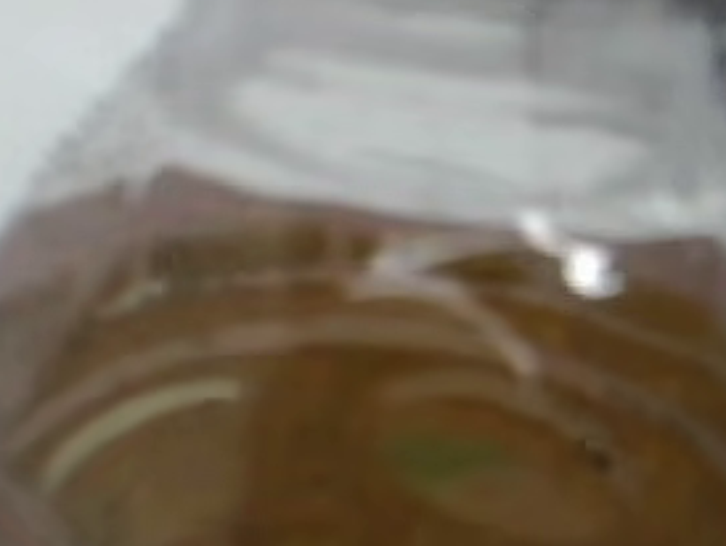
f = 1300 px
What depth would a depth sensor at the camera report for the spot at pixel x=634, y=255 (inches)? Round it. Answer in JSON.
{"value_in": 16}
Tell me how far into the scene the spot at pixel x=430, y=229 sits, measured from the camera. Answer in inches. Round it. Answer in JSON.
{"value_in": 16}
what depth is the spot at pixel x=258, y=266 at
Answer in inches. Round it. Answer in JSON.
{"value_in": 16}
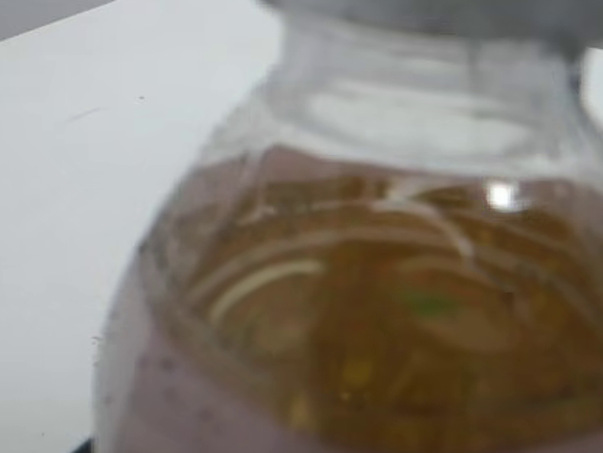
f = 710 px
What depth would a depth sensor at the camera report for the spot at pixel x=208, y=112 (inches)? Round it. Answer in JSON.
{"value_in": 19}
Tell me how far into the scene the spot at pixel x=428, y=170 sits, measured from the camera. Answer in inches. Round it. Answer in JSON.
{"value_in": 16}
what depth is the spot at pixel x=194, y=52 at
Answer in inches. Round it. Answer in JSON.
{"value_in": 22}
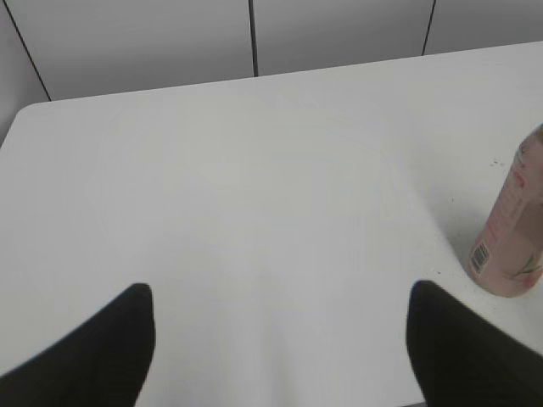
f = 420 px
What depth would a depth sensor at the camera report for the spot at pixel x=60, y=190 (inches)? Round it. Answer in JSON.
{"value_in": 19}
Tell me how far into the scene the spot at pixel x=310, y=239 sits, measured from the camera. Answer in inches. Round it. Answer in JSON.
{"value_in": 16}
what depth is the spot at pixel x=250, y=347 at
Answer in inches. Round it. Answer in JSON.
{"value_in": 13}
